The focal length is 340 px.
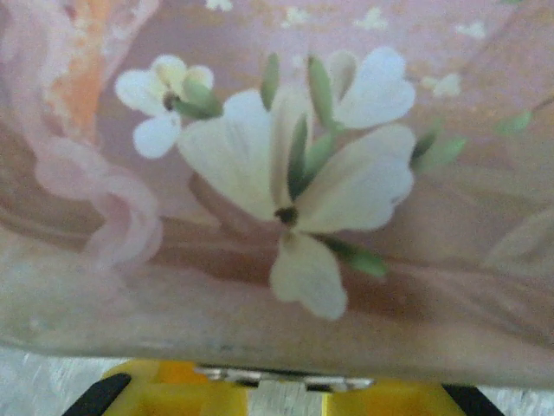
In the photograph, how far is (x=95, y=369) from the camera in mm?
115

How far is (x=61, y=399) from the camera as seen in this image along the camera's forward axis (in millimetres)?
113

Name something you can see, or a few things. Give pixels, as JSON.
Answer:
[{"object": "pouch", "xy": [286, 173]}]

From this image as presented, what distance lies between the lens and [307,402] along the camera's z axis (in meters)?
0.113

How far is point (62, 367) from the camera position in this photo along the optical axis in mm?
115
